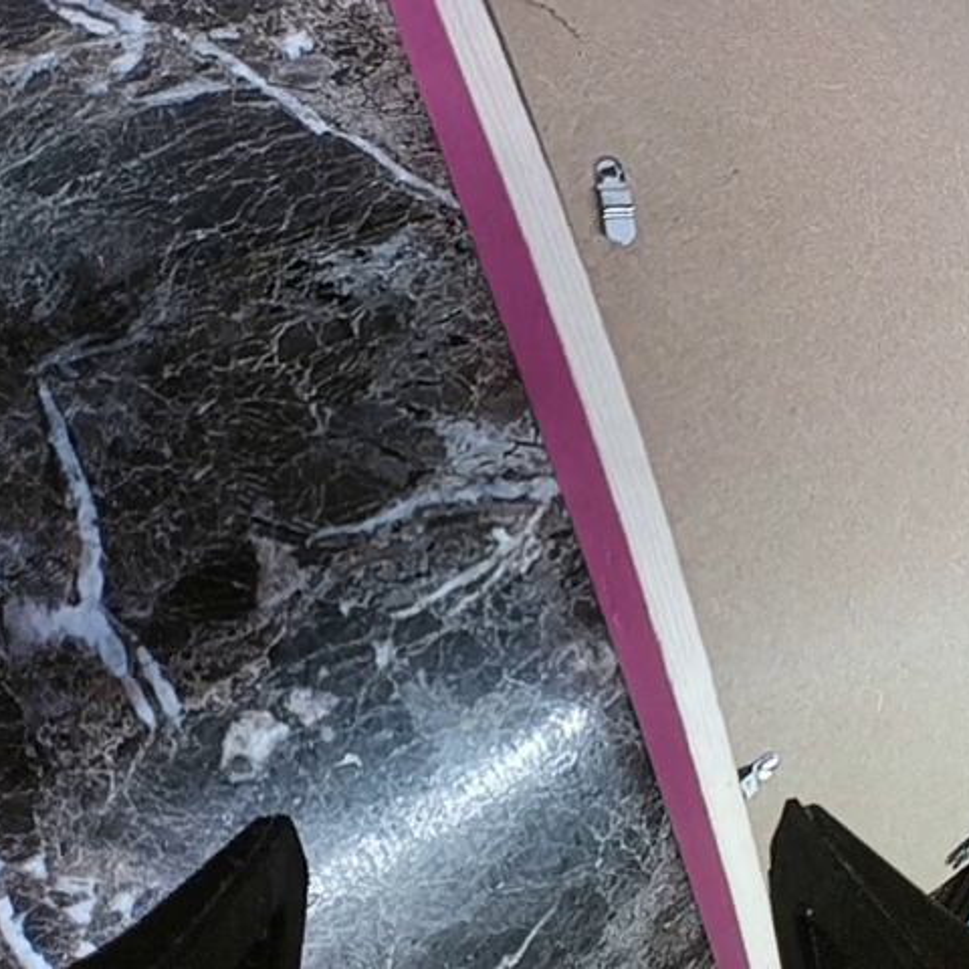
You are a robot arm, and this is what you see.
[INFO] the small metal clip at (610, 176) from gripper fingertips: 15.3 cm
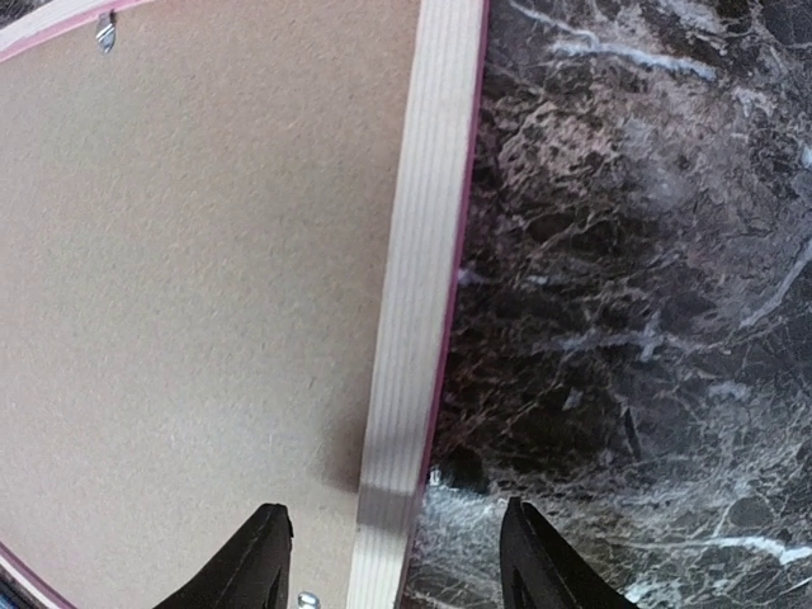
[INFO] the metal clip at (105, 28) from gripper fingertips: 20.0 cm
